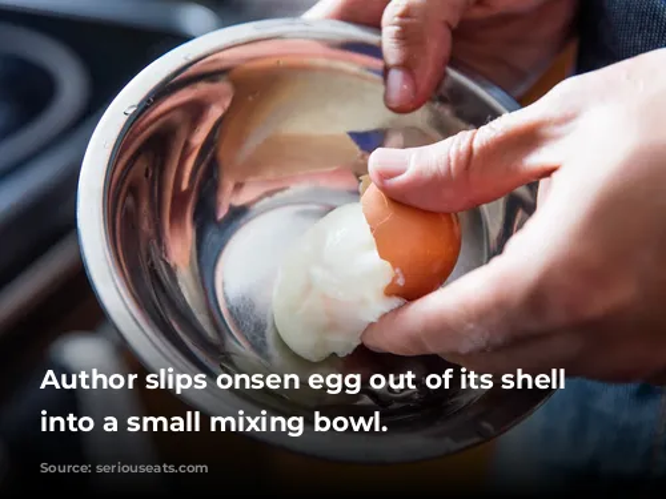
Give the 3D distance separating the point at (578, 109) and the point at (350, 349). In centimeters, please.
11.6 centimeters
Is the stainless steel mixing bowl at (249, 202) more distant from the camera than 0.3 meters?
yes
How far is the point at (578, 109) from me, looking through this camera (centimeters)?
30.1 centimeters
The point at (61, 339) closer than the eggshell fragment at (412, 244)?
no
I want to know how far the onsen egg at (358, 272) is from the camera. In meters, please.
0.341 meters
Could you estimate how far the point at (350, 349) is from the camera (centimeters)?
35.9 centimeters
